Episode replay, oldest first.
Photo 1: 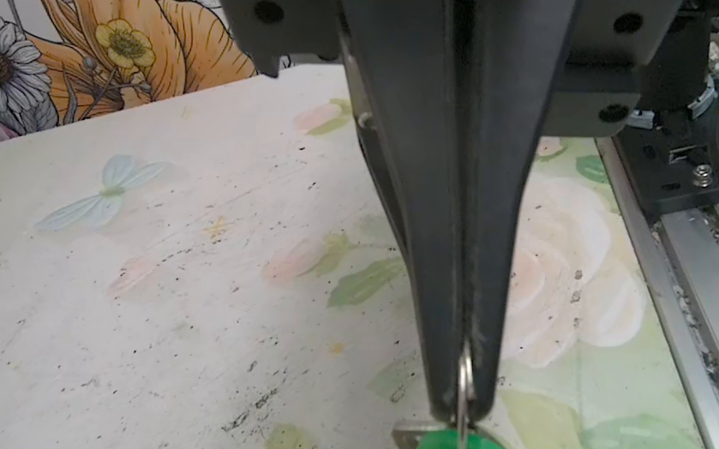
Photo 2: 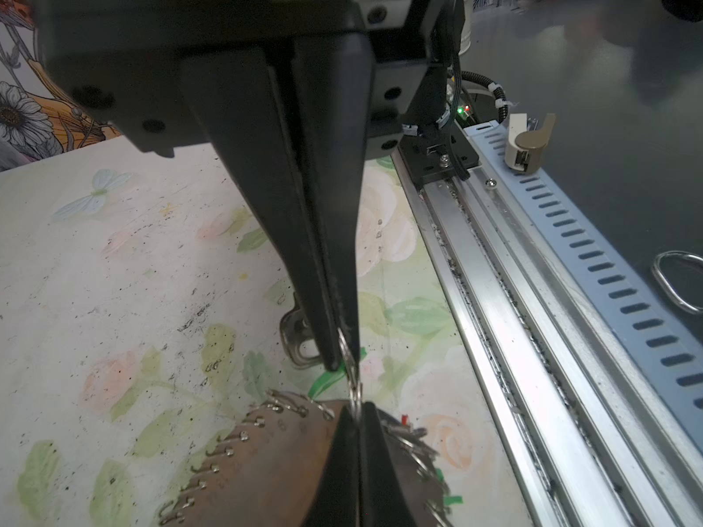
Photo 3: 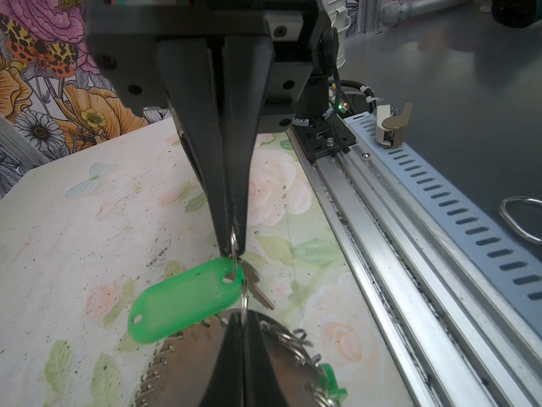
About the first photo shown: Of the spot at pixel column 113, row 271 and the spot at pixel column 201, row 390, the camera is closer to the spot at pixel column 201, row 390.
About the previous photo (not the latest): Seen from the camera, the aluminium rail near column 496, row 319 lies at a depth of 21.1 cm.
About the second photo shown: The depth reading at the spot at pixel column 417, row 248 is 26.0 cm.
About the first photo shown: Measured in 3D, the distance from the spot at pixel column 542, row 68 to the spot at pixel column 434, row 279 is 3.7 cm.
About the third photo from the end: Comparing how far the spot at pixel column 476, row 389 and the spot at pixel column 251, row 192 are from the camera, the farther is the spot at pixel column 251, row 192.
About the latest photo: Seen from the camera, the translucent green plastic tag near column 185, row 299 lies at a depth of 8.9 cm.
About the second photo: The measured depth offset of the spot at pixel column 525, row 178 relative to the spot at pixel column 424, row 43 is 18.1 cm.
